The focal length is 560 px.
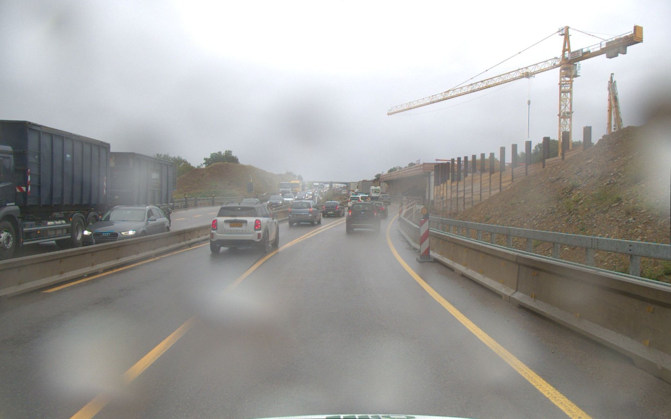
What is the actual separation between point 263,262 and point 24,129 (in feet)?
27.9

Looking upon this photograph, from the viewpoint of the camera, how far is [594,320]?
6854 mm

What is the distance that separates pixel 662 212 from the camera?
1442cm

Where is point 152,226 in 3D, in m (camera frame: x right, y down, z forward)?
(-6.07, 0.62, 18.18)

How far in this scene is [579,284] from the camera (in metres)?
7.34

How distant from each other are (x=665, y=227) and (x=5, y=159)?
18.2 meters

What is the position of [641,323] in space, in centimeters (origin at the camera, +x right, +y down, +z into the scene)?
(314, 116, 588)

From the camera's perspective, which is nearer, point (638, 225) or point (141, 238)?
point (638, 225)

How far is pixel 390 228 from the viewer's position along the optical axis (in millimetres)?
16552

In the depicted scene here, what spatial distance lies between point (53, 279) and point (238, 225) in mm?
7053

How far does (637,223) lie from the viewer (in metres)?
14.8

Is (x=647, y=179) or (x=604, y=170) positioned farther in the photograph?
(x=604, y=170)

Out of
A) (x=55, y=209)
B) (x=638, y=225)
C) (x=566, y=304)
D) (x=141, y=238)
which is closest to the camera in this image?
(x=566, y=304)

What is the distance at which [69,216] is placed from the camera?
63.1 feet

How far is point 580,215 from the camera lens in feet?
61.1

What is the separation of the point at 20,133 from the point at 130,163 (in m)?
9.25

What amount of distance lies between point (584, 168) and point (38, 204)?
21.5m

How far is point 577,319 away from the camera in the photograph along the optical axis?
7145 millimetres

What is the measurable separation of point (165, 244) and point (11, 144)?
5.31 meters

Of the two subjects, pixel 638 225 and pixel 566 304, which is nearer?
pixel 566 304

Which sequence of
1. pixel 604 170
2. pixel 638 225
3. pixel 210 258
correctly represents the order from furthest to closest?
pixel 604 170
pixel 210 258
pixel 638 225

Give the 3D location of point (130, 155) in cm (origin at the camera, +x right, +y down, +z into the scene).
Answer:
(-980, -223, 2634)

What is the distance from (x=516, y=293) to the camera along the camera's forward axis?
30.7 ft
